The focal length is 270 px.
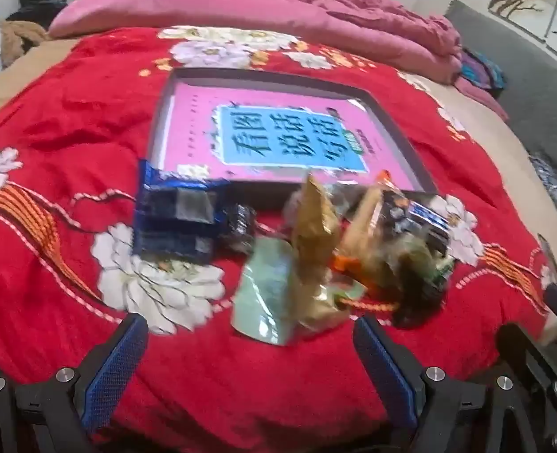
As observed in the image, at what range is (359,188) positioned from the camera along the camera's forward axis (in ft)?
0.761

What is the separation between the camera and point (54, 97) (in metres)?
0.266

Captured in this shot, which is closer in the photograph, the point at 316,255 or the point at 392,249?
the point at 316,255

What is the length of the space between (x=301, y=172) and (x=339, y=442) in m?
0.270

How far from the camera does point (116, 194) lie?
19.8 centimetres

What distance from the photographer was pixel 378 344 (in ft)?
0.294

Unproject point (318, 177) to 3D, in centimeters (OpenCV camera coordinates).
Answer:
(4.2, -5.0, 27.9)

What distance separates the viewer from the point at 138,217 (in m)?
0.175

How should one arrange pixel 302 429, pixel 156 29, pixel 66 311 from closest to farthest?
1. pixel 66 311
2. pixel 302 429
3. pixel 156 29

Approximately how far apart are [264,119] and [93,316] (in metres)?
0.283

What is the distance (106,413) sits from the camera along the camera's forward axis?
0.058 meters

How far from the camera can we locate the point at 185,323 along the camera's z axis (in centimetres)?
16.4

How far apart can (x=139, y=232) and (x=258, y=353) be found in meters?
0.119

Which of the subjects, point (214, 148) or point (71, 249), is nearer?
point (71, 249)

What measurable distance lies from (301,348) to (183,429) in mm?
105

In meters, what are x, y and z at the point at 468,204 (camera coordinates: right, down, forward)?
(0.273, -0.034, 0.322)

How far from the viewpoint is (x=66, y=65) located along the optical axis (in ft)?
1.073

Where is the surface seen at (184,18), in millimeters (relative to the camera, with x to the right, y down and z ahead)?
(-216, -522, 504)

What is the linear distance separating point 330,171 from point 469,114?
32.80 inches

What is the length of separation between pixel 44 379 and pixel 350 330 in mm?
236

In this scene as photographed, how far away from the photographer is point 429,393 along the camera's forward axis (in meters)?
0.062

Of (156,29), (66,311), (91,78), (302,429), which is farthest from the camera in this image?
(156,29)
